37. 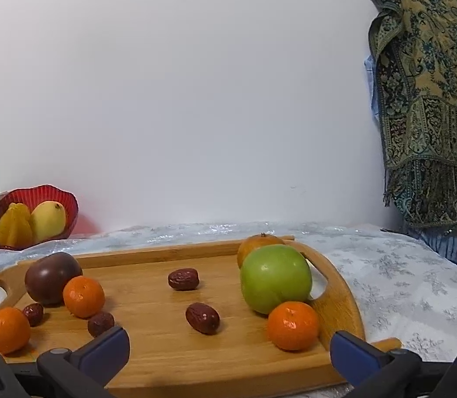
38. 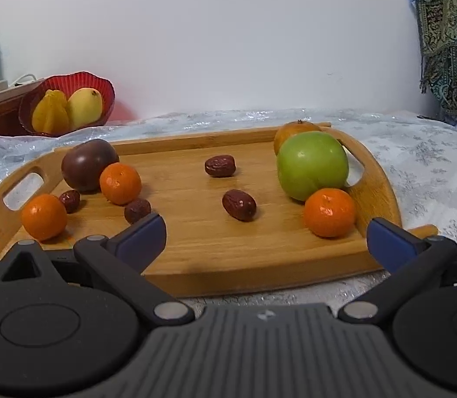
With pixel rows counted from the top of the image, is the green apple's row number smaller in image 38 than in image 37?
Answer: yes
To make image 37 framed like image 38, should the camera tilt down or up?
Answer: down
